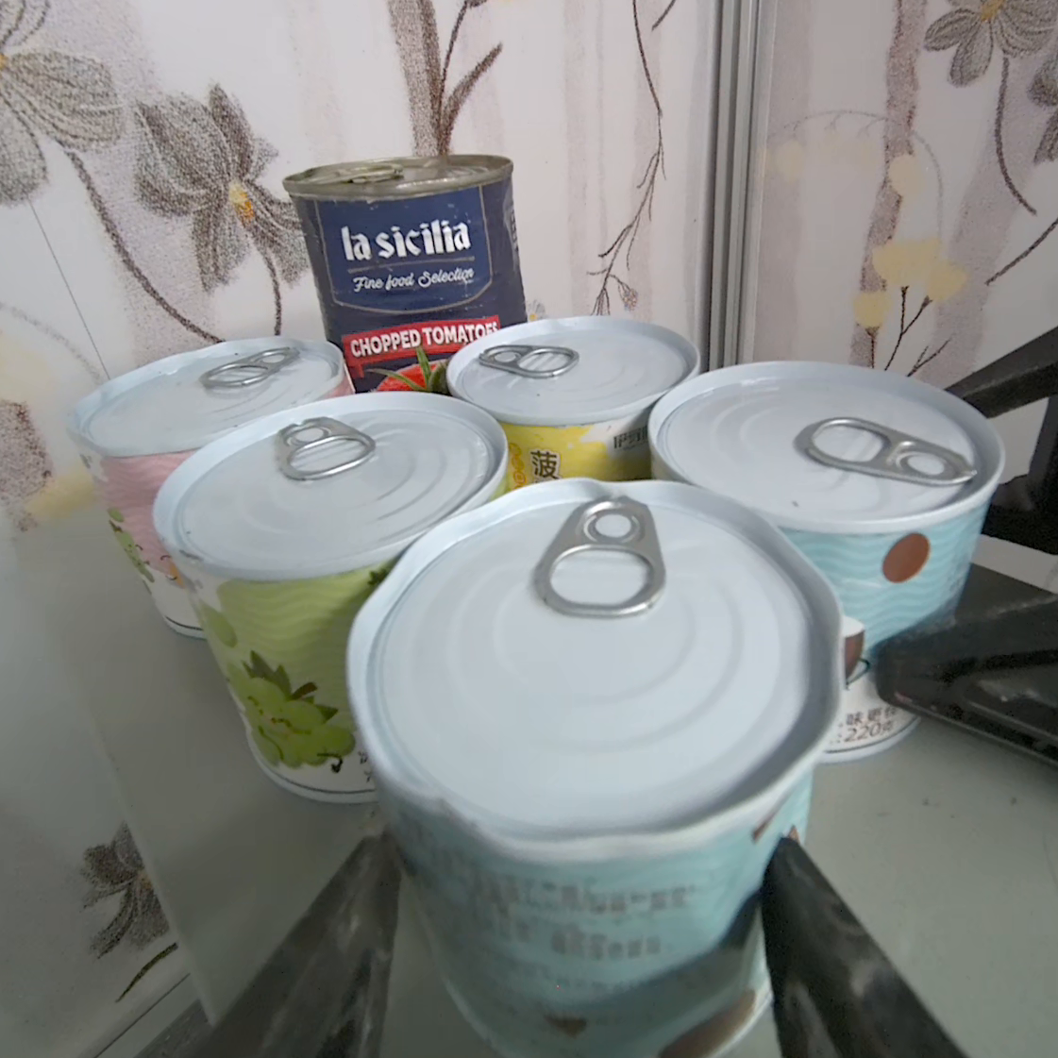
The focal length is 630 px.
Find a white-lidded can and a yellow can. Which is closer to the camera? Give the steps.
White-lidded can: pixel (599, 682), depth ≈ 8.8 cm
Yellow can: pixel (568, 379), depth ≈ 18.3 cm
Compare the depths: 8.8 < 18.3
Answer: white-lidded can
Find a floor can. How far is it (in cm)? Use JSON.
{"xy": [184, 399], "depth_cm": 18.2}
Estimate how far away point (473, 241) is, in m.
0.20
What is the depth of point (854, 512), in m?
0.12
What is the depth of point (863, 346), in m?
0.69
